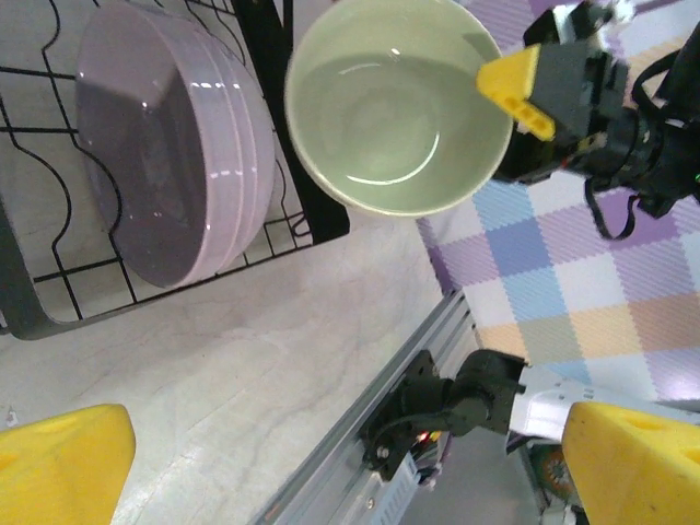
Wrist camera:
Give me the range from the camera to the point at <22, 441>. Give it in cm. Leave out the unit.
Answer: 7.3
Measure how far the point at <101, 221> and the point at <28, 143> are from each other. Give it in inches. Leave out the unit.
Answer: 2.5
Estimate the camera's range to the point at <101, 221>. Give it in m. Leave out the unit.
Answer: 0.303
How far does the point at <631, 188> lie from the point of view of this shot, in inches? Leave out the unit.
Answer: 13.1
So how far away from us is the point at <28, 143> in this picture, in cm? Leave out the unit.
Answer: 27.7
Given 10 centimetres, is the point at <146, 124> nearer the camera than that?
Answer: nope
